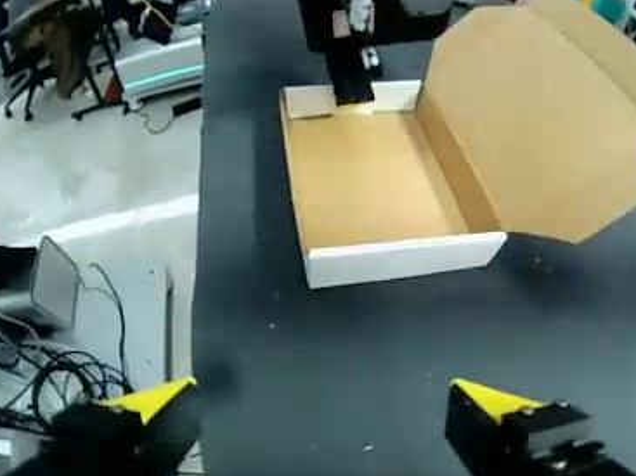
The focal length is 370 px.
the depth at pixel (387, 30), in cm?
21.8 cm
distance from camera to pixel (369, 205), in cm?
29.9 cm
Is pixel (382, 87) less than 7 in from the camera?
No
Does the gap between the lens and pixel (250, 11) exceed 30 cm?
Yes
